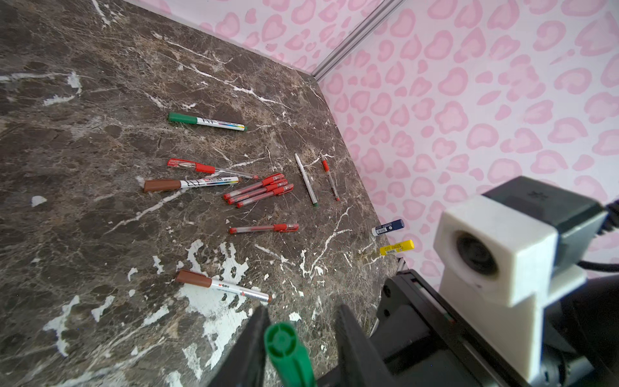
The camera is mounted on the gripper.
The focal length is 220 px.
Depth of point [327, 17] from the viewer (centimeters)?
That's 62 centimeters.

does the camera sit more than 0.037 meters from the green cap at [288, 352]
yes

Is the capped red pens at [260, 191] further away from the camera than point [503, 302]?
yes

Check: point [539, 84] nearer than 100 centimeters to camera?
yes

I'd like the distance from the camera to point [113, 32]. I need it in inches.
About 12 inches from the camera.

